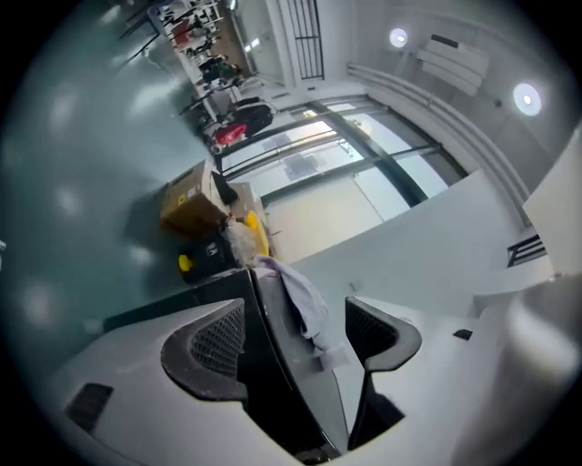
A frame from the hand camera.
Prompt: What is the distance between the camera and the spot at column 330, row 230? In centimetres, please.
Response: 153 cm

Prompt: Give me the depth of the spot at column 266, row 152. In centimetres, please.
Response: 210 cm

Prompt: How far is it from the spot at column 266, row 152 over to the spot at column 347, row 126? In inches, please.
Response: 61 in

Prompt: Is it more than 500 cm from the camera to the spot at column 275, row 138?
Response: No

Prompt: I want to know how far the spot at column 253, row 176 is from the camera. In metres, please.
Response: 2.01 m

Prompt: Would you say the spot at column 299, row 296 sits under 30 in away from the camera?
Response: Yes

